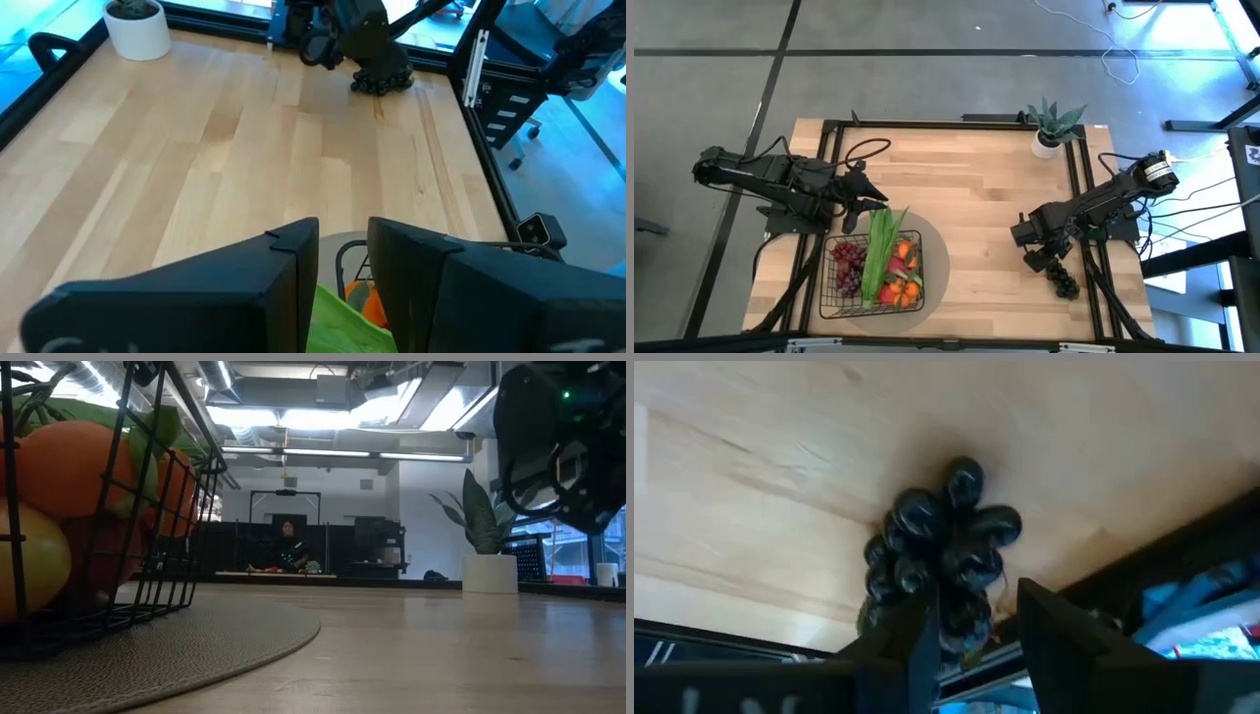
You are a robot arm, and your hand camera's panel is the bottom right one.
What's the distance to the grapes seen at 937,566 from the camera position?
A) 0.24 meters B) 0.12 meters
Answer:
B)
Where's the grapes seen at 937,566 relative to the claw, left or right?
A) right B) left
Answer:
B)
